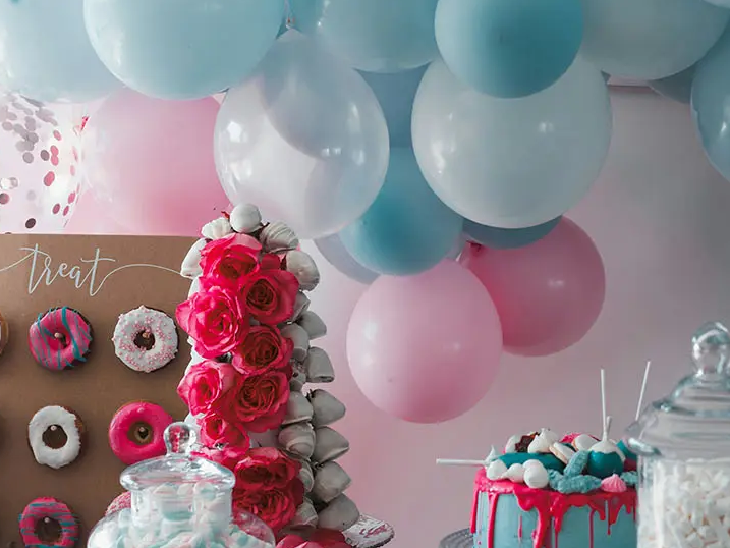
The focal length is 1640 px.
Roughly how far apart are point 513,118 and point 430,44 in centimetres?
15

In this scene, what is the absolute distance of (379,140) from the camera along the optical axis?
2.08 m

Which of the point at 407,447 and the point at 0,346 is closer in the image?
the point at 0,346

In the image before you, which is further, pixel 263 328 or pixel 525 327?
pixel 525 327

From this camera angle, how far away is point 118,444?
7.13ft

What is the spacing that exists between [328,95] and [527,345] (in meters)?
0.57

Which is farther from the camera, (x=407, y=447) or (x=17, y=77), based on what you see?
(x=407, y=447)

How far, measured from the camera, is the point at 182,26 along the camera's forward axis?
196 cm

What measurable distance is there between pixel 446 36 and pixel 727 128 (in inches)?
14.2

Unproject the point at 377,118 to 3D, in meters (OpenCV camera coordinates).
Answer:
(0.02, -0.20, 2.08)

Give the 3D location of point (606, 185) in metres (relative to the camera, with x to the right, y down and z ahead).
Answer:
(0.38, -0.14, 2.56)

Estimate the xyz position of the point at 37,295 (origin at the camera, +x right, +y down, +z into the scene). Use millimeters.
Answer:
(-443, 31, 2268)

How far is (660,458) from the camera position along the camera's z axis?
57.8 inches

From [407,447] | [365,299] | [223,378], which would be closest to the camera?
[223,378]

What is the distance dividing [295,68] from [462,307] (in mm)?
415

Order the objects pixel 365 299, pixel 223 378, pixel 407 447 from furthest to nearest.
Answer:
1. pixel 407 447
2. pixel 365 299
3. pixel 223 378

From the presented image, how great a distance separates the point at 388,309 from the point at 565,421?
0.50 metres

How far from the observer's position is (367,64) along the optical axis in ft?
6.73

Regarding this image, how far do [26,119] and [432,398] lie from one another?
76 centimetres

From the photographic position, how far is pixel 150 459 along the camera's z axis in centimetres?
188

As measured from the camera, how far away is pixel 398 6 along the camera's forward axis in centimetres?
196

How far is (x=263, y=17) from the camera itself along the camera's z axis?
79.3 inches

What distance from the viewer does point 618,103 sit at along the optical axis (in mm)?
2525
